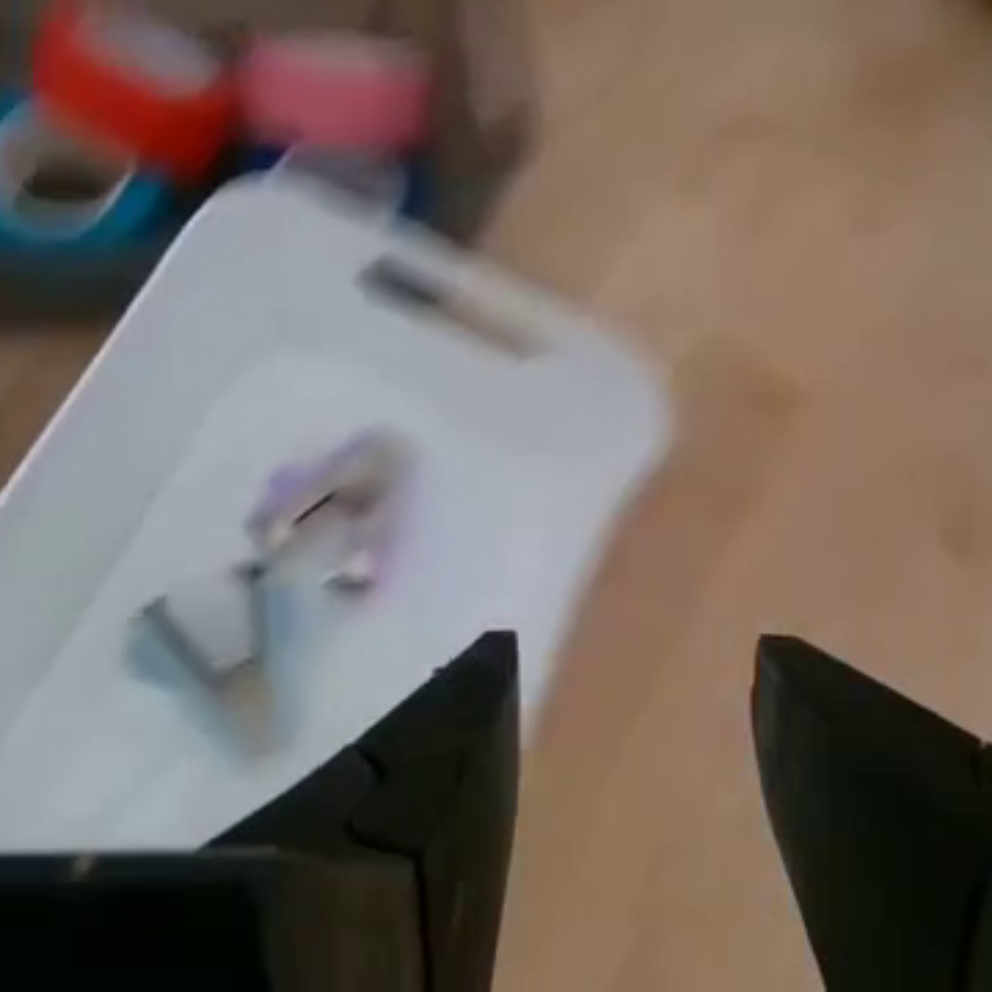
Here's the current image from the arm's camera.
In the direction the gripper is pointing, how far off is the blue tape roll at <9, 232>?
roughly 0.182 meters
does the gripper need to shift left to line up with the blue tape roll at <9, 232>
yep
